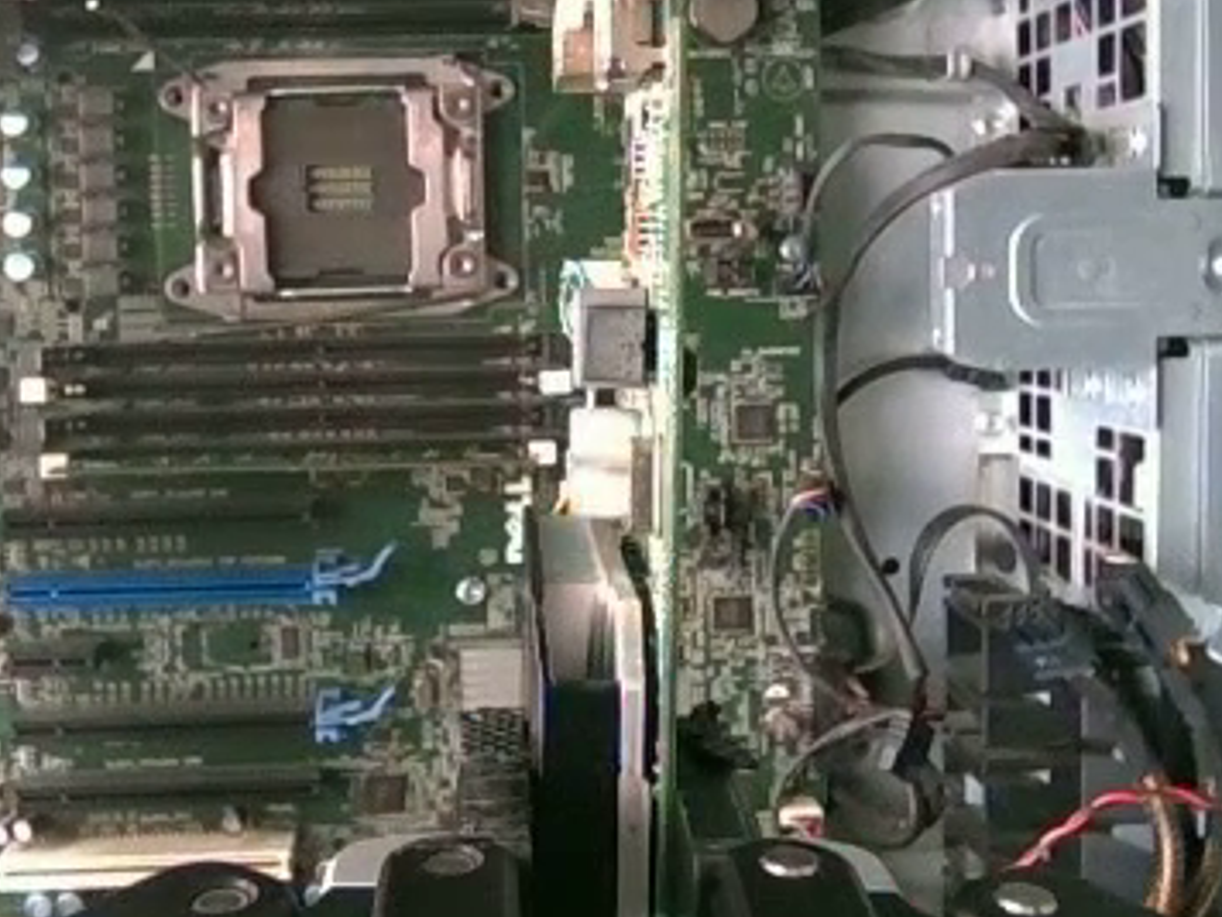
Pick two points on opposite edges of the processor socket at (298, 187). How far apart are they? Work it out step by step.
Physical span ~ 8.4 cm
Edge pixels: (193, 192), (481, 181)
Span in the image = sqrt((481 - 193)**2 + (192 - 181)**2) = 288 px
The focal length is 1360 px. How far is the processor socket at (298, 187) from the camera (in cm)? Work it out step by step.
Distance = focal length * physical span / span in the image = 1360 * 8.4 / 288 = 39.7 cm
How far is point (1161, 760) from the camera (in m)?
0.33
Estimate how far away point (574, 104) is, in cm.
40.0
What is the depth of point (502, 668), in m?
0.41
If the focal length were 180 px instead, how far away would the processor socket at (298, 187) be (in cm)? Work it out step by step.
Distance = focal length * physical span / span in the image = 180 * 8.4 / 288 = 5.2 cm
